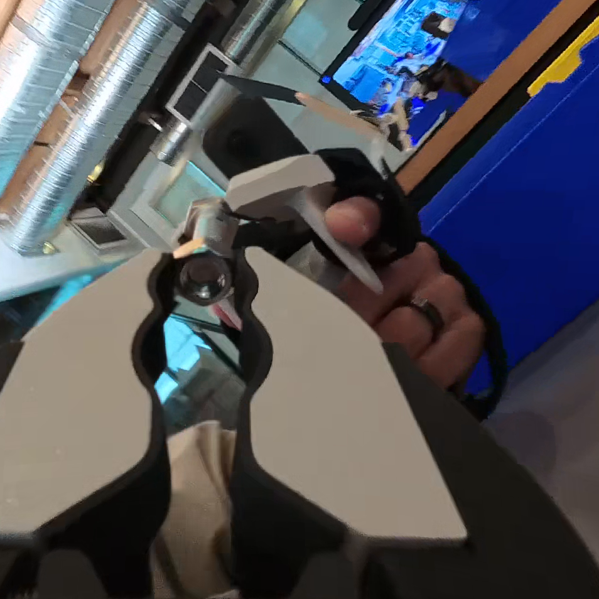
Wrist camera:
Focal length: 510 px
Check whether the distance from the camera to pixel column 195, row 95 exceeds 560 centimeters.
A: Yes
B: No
B: No
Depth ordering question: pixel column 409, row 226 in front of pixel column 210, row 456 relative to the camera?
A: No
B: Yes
B: Yes
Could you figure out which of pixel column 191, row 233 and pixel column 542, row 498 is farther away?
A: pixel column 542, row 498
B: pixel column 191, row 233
B: pixel column 191, row 233
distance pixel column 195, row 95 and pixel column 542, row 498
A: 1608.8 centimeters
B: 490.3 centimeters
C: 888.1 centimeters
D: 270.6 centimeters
B: 490.3 centimeters
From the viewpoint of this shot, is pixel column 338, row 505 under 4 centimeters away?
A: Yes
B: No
B: No
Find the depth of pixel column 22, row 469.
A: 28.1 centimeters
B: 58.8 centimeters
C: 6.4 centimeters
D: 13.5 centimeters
C: 6.4 centimeters
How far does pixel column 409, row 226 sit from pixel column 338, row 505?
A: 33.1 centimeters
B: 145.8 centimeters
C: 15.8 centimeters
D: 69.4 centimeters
C: 15.8 centimeters
